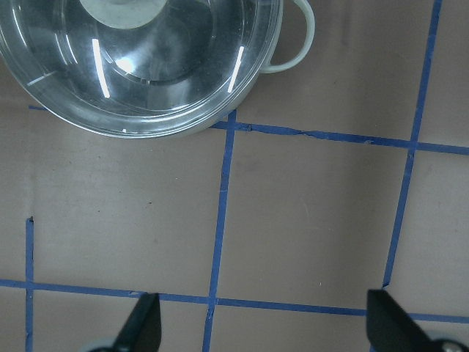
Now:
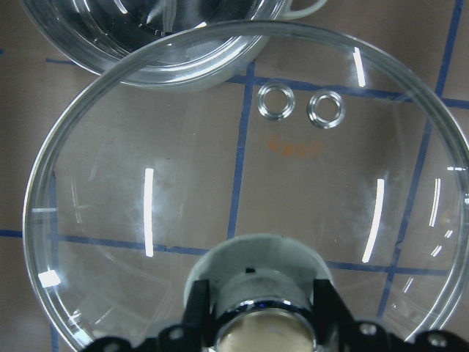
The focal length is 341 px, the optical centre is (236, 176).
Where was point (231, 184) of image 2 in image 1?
[214, 228]
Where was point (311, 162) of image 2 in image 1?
[293, 205]
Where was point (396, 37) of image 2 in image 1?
[371, 85]
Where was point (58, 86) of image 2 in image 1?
[41, 132]
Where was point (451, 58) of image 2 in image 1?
[424, 104]
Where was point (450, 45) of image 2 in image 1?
[423, 92]
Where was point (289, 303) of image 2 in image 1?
moved
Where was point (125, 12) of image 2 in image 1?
[111, 61]
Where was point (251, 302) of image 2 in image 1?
out of view
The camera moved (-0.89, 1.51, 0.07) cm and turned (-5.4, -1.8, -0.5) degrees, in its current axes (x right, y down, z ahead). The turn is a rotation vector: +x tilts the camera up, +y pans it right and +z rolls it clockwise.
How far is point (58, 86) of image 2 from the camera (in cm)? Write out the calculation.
Same point in image 1: (41, 132)
Lens distortion: small
Without the rotation = (41, 132) rotated by (5.4, 1.8, 0.5) degrees = (52, 98)
Shift in y = 98 - 86 = 12 px
Pixels from centre = 98 - 176 = -78 px
Depth = (focal length × move down - pixels from centre × move ahead) / shift = (341 × 1.51 - (-78) × 0.07) / 12 = (514.91 - (-5.46)) / 12 = 520.37 / 12 = 43.4 cm
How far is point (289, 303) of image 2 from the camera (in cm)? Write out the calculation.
Same point in image 1: it moved, so can't triangulate
Depth ≈ 12.9 cm
